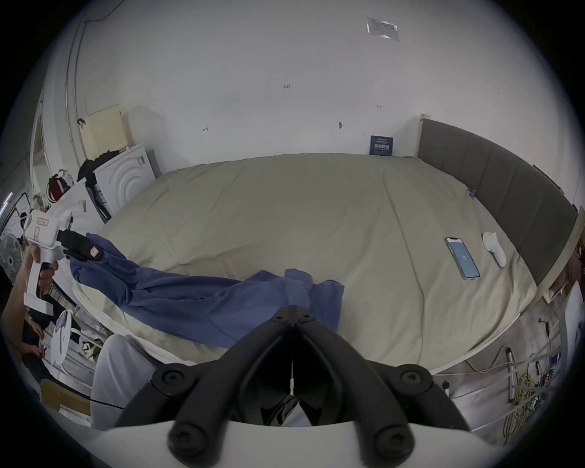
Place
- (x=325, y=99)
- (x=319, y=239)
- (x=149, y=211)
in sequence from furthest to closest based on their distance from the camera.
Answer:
(x=325, y=99) → (x=149, y=211) → (x=319, y=239)

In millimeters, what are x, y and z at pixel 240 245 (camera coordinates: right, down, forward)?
(-130, 28, 417)

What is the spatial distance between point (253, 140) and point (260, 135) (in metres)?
0.065

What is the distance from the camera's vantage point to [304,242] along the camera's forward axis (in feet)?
1.344

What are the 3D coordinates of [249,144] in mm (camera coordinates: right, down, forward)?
(-309, -645, 1121)

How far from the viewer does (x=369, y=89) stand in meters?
0.792

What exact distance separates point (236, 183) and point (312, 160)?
0.435 m

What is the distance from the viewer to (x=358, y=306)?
279mm

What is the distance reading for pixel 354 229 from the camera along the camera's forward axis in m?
0.430

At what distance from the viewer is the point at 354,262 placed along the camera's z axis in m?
0.353

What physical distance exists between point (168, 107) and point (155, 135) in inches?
11.82

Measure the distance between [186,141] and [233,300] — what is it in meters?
1.431

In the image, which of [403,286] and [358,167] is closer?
[403,286]

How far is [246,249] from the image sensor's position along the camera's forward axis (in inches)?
15.93

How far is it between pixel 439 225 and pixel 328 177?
0.465 metres

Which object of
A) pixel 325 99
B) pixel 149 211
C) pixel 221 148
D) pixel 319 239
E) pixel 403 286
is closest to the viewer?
pixel 403 286

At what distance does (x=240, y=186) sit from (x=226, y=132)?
2.322 ft

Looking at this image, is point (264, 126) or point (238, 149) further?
point (238, 149)

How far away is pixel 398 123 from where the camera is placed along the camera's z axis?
90.5cm

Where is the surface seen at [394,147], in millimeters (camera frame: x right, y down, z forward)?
(747, -632, 1025)

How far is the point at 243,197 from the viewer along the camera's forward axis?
0.606 m

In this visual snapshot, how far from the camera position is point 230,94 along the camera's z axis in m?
0.878

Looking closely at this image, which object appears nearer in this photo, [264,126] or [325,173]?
[325,173]
